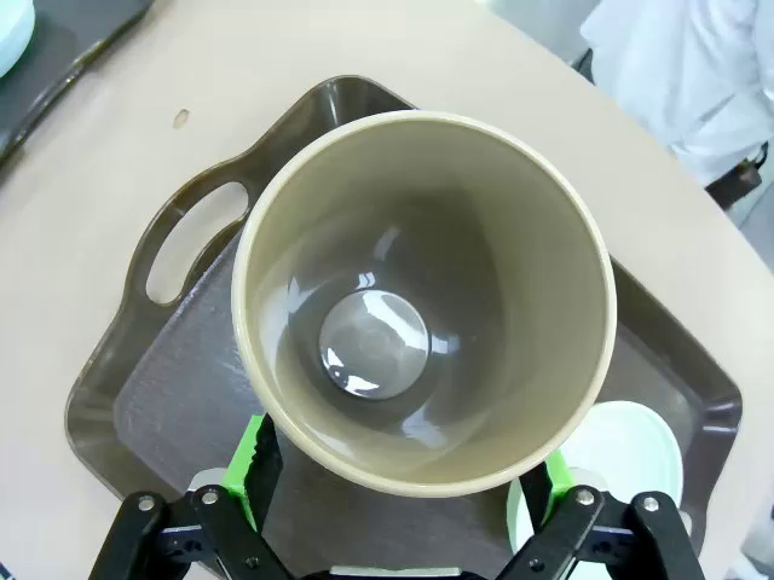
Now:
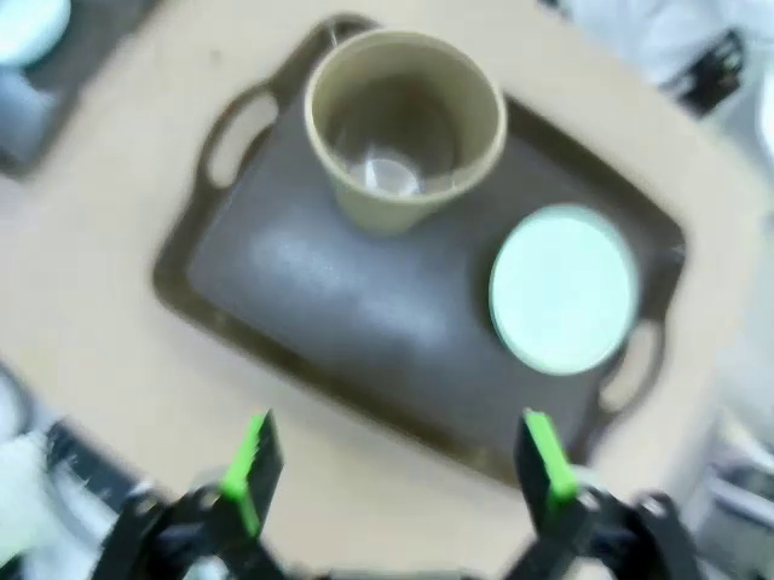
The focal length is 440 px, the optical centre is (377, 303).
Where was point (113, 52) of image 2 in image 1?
[69, 93]
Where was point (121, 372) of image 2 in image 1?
[36, 504]
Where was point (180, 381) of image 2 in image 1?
[99, 536]
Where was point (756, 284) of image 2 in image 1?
out of view
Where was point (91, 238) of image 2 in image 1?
[10, 333]
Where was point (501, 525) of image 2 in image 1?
out of view
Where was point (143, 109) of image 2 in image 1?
[85, 175]
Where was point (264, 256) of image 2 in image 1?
[207, 411]
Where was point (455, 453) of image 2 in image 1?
out of view
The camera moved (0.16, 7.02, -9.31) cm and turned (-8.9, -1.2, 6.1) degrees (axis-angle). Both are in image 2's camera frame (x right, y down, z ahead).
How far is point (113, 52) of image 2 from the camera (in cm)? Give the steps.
Same point in image 1: (69, 93)
Lens distortion: too large to triangulate
Depth by eye ≈ 34.3 cm
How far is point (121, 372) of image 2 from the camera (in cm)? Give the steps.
Same point in image 1: (36, 504)
Lens distortion: too large to triangulate
Depth by eye ≈ 33.9 cm
